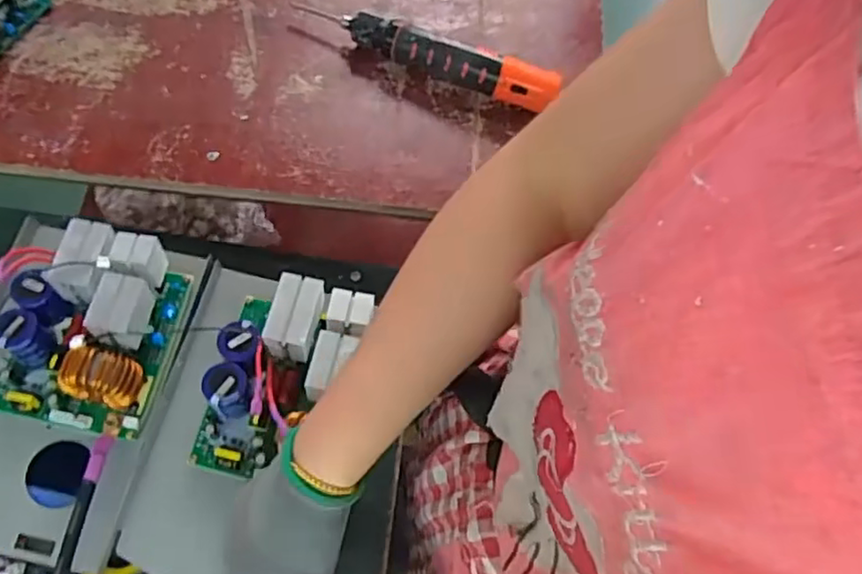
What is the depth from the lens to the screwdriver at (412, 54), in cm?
69.2
